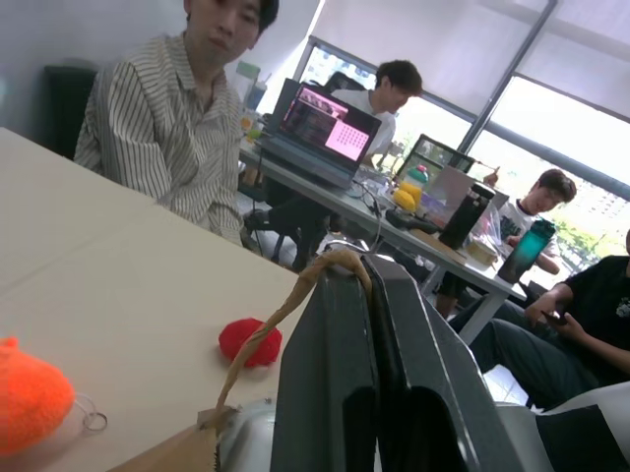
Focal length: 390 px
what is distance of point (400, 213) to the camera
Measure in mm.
1306 mm
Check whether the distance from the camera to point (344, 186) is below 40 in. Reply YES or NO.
NO
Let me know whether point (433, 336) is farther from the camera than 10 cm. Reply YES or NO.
NO
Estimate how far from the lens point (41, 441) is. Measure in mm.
258 mm
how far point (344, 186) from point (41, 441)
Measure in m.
1.127 m
